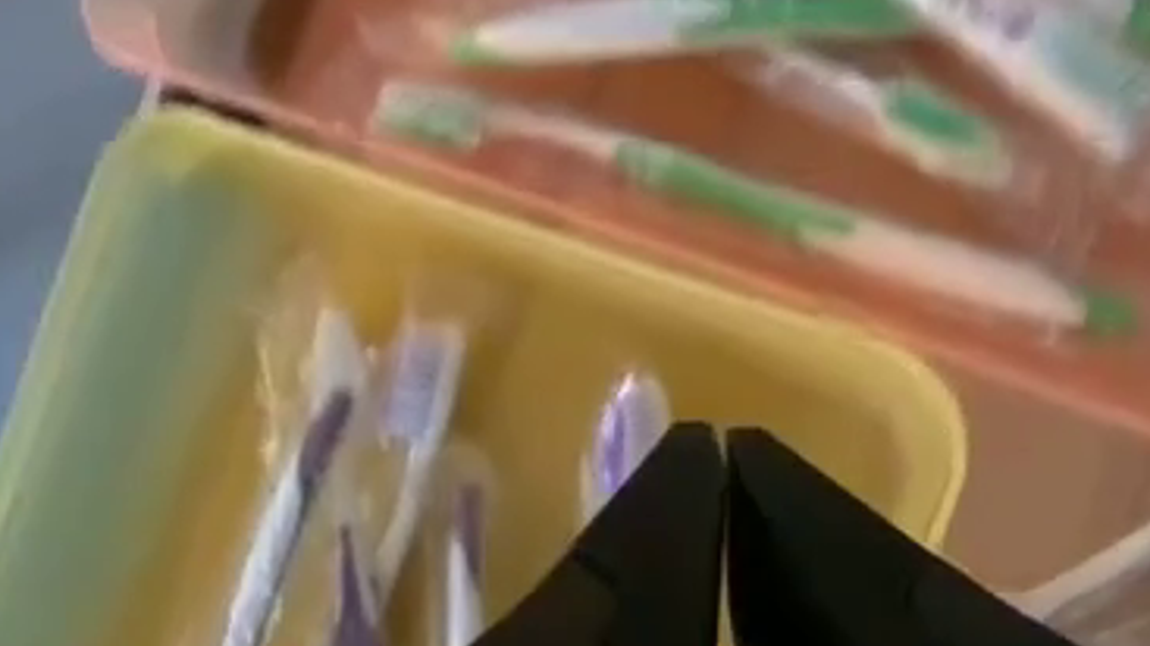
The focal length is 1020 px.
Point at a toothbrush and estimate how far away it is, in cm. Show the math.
Location: (446, 117)
Edges: (383, 96), (1136, 320)
Size in pixels = √((1136 - 383)² + (320 - 96)²) = 786 px
Physical size ≈ 18.0 cm
Distance from the camera = focal length × physical size / size in pixels = 1020 × 18.0 / 786 = 23.4 cm
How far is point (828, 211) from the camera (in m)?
0.218
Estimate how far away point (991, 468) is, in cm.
21.7
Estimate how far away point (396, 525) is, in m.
0.238
